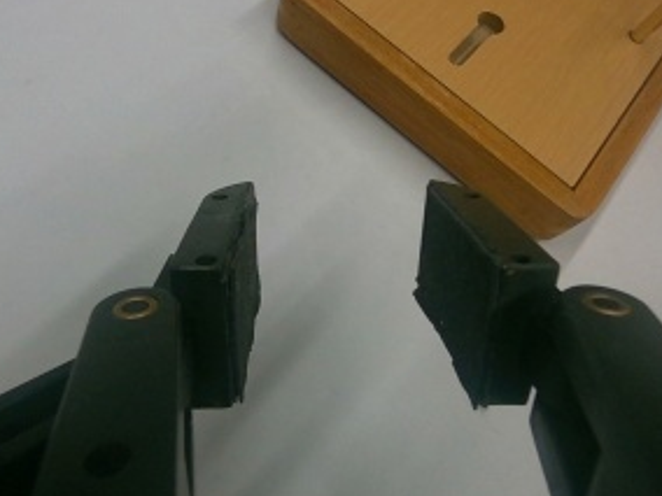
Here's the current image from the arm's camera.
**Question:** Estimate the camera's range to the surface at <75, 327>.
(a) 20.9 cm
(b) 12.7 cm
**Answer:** (b) 12.7 cm

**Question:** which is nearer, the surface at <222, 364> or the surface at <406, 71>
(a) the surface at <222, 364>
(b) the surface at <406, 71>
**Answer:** (a) the surface at <222, 364>

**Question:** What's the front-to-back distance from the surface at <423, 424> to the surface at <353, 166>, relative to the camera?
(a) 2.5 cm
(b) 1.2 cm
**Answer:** (a) 2.5 cm

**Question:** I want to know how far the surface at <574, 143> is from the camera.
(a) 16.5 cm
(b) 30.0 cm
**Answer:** (a) 16.5 cm

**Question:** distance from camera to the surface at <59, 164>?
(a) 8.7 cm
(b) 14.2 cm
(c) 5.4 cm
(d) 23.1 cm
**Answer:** (b) 14.2 cm

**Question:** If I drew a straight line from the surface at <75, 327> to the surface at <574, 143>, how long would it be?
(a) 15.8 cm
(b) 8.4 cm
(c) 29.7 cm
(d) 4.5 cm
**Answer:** (a) 15.8 cm

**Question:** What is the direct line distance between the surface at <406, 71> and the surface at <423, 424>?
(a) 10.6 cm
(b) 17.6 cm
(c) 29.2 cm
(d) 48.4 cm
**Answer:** (a) 10.6 cm

